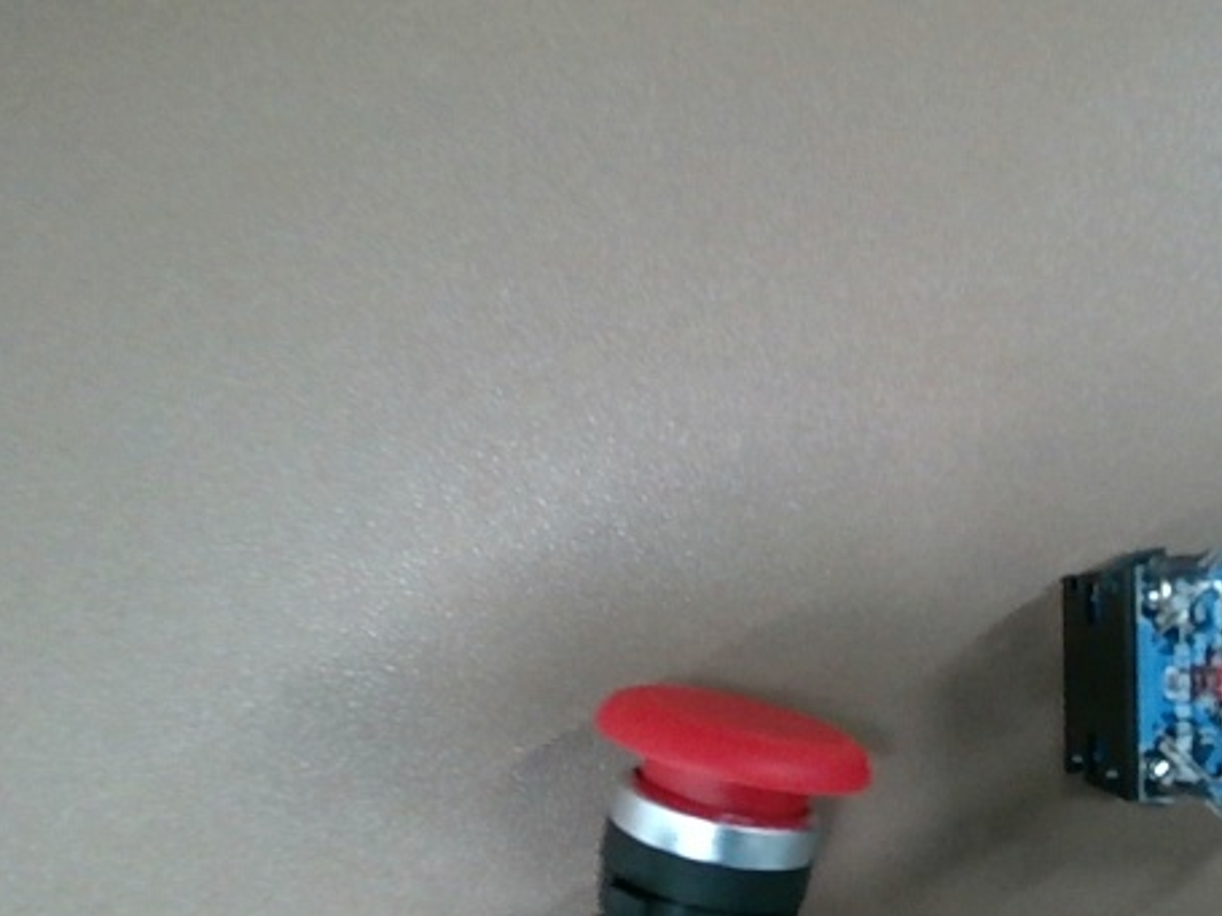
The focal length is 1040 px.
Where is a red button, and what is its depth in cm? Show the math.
Pixel: (729, 756)
Opposite edges: (599, 728), (861, 786)
Size in the image = √((861 − 599)² + (786 − 728)²) = 268 px
Real size ≈ 3.6 cm
Depth = focal length × real size / size in the image = 1040 × 3.6 / 268 = 14.0 cm
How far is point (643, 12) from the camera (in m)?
0.168
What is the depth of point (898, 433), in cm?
16.9
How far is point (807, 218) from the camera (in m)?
0.169
